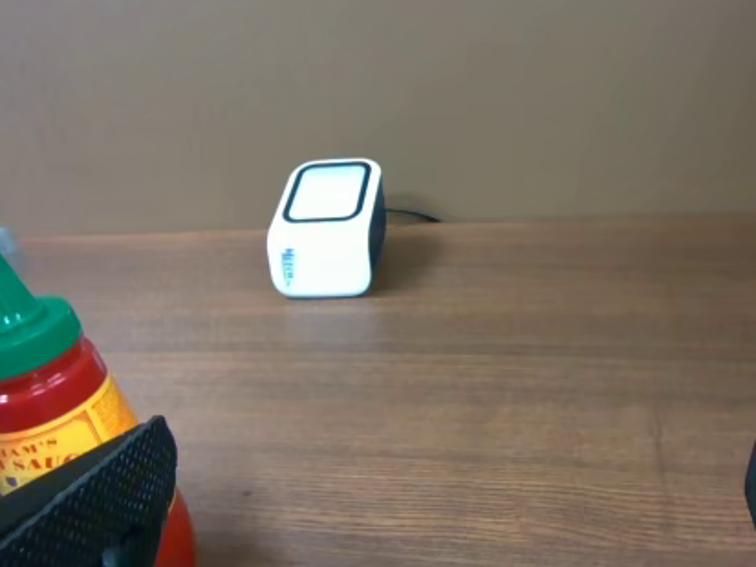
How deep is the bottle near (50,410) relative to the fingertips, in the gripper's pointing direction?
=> 9.3cm
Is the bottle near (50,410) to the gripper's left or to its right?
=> Left
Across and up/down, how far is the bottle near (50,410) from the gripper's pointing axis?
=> Left 14.8cm, down 7.4cm
